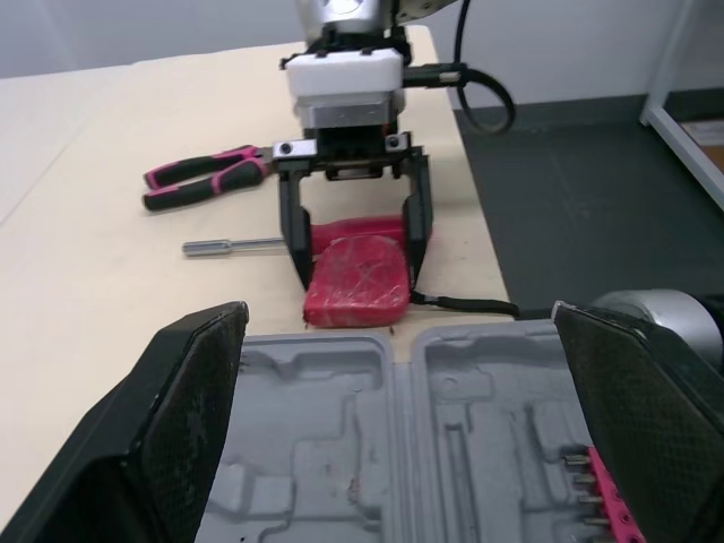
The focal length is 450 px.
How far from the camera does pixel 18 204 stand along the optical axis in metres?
0.396

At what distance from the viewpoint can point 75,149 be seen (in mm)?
451

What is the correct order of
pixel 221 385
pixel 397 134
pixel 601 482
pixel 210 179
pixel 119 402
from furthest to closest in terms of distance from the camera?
pixel 210 179, pixel 397 134, pixel 601 482, pixel 221 385, pixel 119 402

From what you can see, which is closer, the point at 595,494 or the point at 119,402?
the point at 119,402

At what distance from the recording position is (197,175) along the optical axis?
1.211 feet

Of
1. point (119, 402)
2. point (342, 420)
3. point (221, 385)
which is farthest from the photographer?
point (342, 420)

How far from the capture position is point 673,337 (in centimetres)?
6.9

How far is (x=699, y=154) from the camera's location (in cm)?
134.0

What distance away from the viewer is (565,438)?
185 millimetres

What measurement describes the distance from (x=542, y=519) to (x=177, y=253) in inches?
10.79

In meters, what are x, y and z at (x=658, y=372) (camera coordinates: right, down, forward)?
(0.043, 0.015, 0.065)

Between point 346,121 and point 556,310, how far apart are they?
0.133m

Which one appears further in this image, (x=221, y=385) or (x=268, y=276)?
(x=268, y=276)

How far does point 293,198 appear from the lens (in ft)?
0.810

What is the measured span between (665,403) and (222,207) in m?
0.332

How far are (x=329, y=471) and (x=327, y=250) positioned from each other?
0.125 m

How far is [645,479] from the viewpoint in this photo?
70 mm

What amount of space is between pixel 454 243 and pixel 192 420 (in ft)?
0.774

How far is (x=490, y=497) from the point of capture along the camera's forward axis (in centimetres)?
17.4

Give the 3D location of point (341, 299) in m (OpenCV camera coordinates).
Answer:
(-0.013, 0.014, 0.240)

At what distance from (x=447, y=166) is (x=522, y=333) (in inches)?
6.70

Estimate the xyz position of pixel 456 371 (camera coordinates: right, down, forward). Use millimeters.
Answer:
(44, 47, 215)

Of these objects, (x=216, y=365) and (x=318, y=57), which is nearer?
(x=216, y=365)
